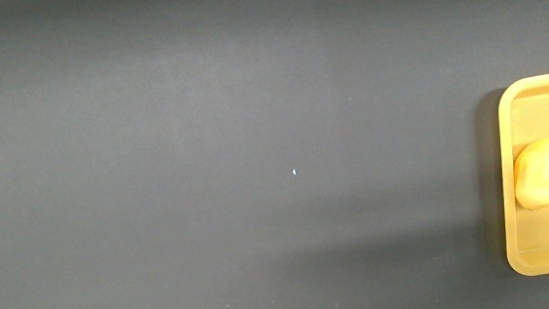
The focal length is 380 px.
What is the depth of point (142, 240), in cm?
53.4
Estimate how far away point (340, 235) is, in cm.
53.0
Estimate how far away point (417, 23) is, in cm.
48.0
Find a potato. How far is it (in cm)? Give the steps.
Position in the image: (541, 173)
Edge pixels: (539, 140), (543, 206)
Apparent size = √((543 − 539)² + (206 − 140)²) = 66 px
Real size ≈ 8.4 cm
Distance from the camera = focal length × real size / apparent size = 380 × 8.4 / 66 = 48.4 cm
